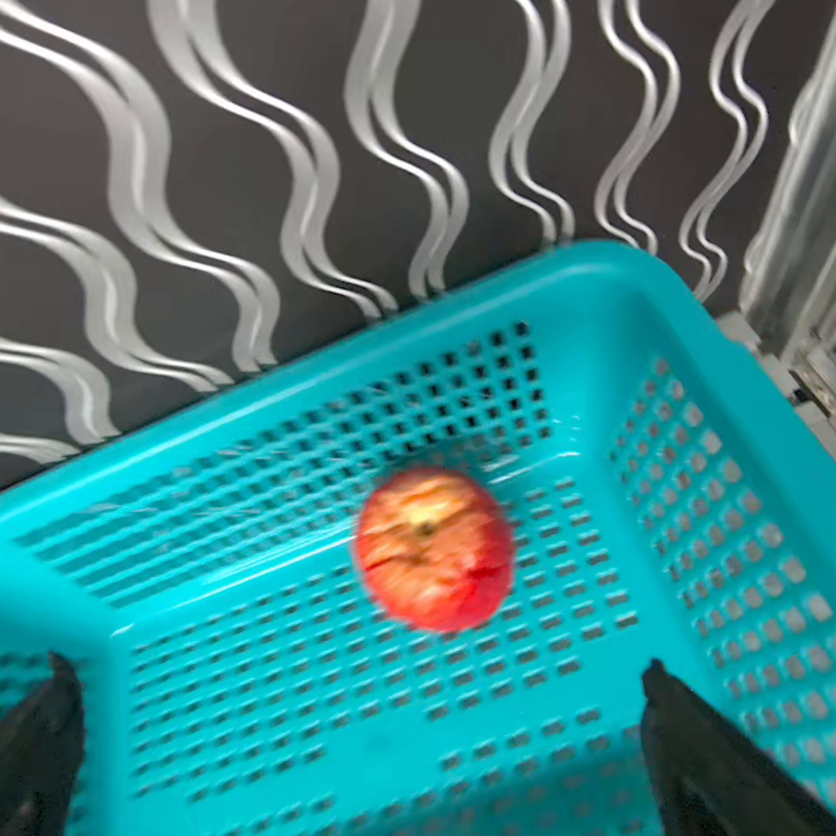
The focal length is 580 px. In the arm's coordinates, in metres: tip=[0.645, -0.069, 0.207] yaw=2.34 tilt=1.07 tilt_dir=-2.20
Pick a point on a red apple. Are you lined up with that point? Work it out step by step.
Red apple: at (433, 536)
Going straight down, the gripper lands at: (499, 764)
Offset right in the picture ≈ -0.013 m
Offset up in the picture ≈ 0.073 m
Picture right, in the arm's axes = (cos(yaw), sin(yaw)) = (cos(2.34), sin(2.34)) = (-0.696, 0.718)
Picture up, in the arm's axes = (-sin(yaw), cos(yaw)) = (-0.718, -0.696)
Move = offset right × picture right + offset up × picture up = -0.013 × (-0.696, 0.718) + 0.073 × (-0.718, -0.696) = (-0.043, -0.060) m
New position = tip + move = (0.645, -0.069) + (-0.043, -0.060) = (0.602, -0.129) m
Distance to move = √((-0.043)² + (-0.060)²) = 0.074 m
Lined up (within 0.02 m)? 0.074 ≥ 0.02, so no
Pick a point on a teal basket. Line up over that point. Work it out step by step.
Teal basket: at (331, 759)
Going straight down, the gripper lands at: (499, 764)
Offset right in the picture ≈ -0.076 m
Offset up in the picture ≈ 0.002 m
Picture right, in the arm's axes = (cos(yaw), sin(yaw)) = (cos(2.34), sin(2.34)) = (-0.696, 0.718)
Picture up, in the arm's axes = (-sin(yaw), cos(yaw)) = (-0.718, -0.696)
Move = offset right × picture right + offset up × picture up = -0.076 × (-0.696, 0.718) + 0.002 × (-0.718, -0.696) = (0.051, -0.056) m
New position = tip + move = (0.645, -0.069) + (0.051, -0.056) = (0.696, -0.125) m
Distance to move = √(0.051² + (-0.056)²) = 0.076 m
Lined up to begin with (within 0.02 m)? 0.076 ≥ 0.02, so no
